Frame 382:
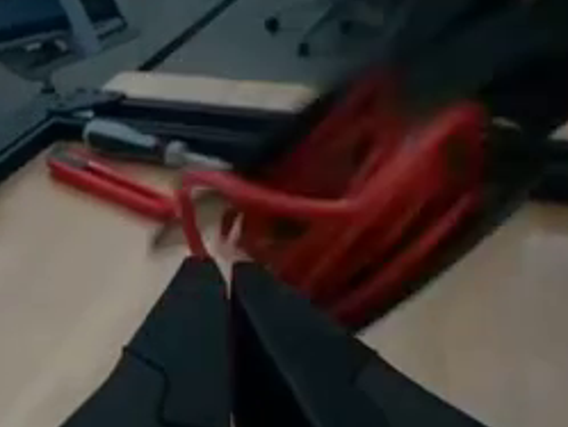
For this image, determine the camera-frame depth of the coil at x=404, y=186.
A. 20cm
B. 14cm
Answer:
B
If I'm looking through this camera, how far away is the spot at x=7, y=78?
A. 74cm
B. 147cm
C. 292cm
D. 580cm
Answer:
C
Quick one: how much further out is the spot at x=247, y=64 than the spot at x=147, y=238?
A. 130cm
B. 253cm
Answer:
B
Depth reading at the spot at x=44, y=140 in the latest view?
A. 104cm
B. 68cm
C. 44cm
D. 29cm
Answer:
B
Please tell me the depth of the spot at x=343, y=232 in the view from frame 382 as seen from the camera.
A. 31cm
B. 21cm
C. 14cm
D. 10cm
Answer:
C
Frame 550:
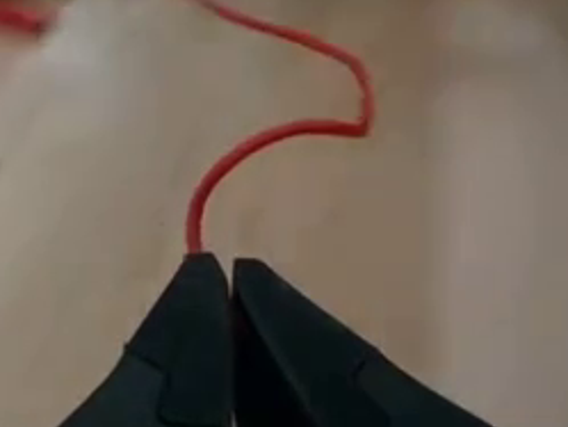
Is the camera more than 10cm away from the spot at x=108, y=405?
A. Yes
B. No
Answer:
B
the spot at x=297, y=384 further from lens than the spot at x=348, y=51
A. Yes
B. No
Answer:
B
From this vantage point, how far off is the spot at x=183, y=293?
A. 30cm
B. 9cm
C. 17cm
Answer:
B
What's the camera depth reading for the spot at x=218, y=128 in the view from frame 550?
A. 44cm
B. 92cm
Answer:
A
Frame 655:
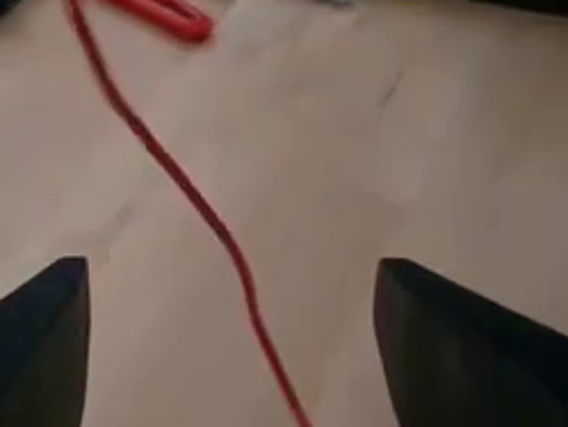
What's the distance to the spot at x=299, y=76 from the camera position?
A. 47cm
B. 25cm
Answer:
A
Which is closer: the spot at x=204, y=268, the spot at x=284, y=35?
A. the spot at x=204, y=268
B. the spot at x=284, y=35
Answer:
A
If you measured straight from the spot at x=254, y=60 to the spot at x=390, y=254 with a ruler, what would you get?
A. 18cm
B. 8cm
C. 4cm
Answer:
A
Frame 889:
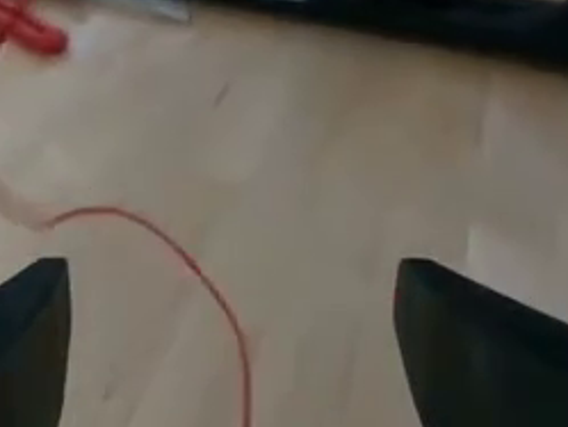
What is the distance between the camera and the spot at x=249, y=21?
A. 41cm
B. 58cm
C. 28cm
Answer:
B
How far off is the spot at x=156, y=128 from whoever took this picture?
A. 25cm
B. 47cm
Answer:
B
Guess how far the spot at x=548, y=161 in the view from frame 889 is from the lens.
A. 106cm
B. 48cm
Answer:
B
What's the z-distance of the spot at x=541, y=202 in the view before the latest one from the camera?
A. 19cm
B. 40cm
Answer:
B
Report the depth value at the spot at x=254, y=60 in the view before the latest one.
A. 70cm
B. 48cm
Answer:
B
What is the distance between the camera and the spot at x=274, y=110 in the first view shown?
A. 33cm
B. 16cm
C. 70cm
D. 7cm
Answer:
C
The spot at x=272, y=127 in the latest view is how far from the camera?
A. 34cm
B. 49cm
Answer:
B
